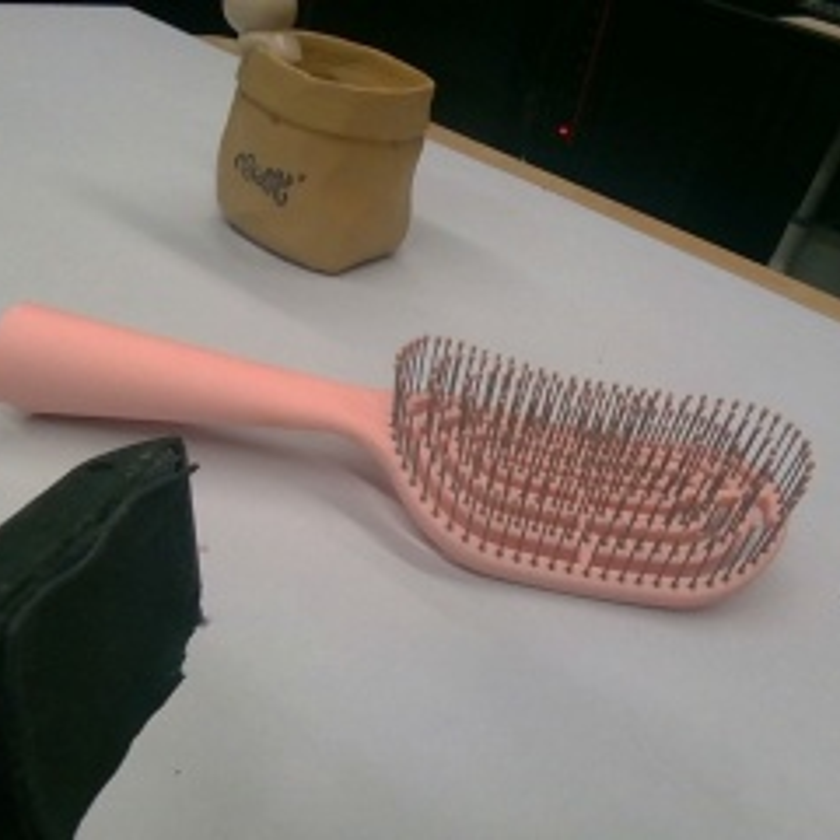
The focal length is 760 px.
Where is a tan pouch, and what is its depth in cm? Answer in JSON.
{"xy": [327, 113], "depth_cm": 27.9}
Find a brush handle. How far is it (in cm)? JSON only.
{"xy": [75, 365], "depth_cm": 19.9}
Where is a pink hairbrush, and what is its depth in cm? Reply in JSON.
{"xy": [631, 519], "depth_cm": 20.8}
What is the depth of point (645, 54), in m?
1.69
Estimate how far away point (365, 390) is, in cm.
21.4
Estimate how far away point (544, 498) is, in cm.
20.6
